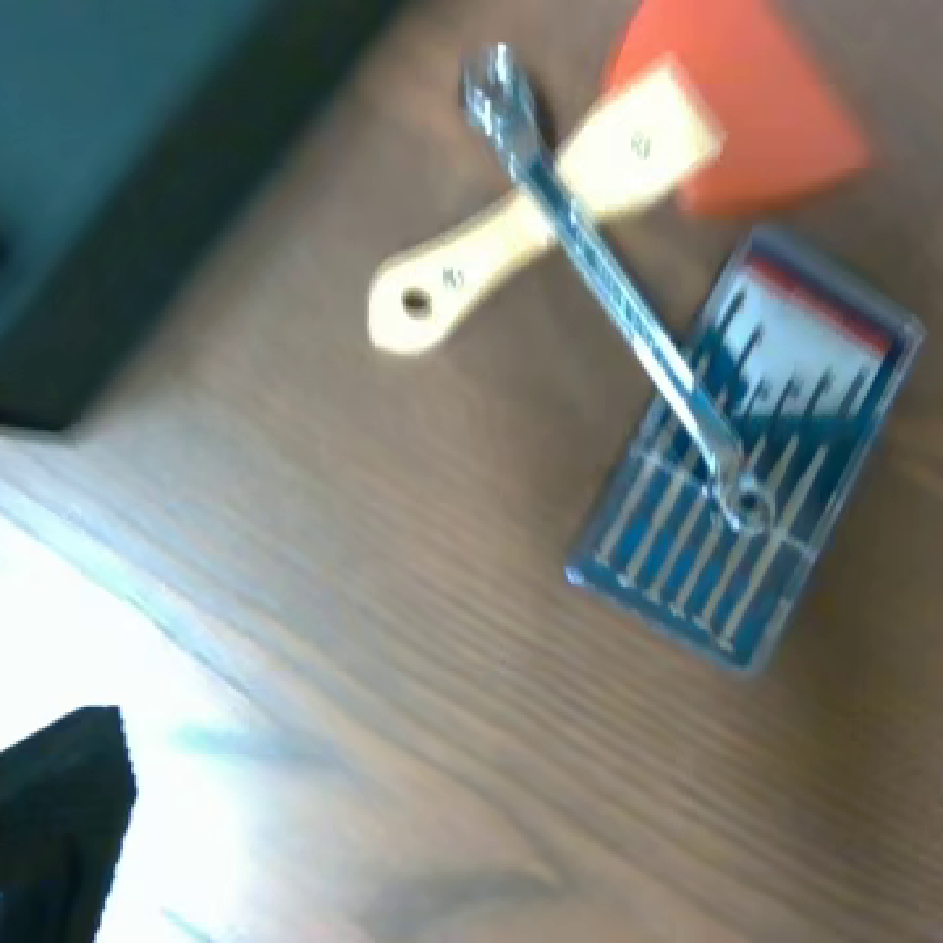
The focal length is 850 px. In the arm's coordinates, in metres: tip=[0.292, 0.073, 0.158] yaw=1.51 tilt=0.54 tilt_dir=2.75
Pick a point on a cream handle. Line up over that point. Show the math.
Cream handle: pixel (648, 134)
Where the gripper would land: (387, 621)
Error right in the picture ≈ 0.078 m
Error up in the picture ≈ 0.154 m
Picture right, in the arm's axes = (cos(yaw), sin(yaw)) = (cos(1.51), sin(1.51)) = (0.061, 0.998)
Picture up, in the arm's axes = (-sin(yaw), cos(yaw)) = (-0.998, 0.061)
Move = error right × picture right + error up × picture up = 0.078 × (0.061, 0.998) + 0.154 × (-0.998, 0.061) = (-0.149, 0.087) m
Target = tip + move = (0.292, 0.073) + (-0.149, 0.087) = (0.143, 0.160) m
Distance to move = √((-0.149)² + 0.087²) = 0.173 m
Lined up already (within 0.02 m)? 0.173 ≥ 0.02, so no
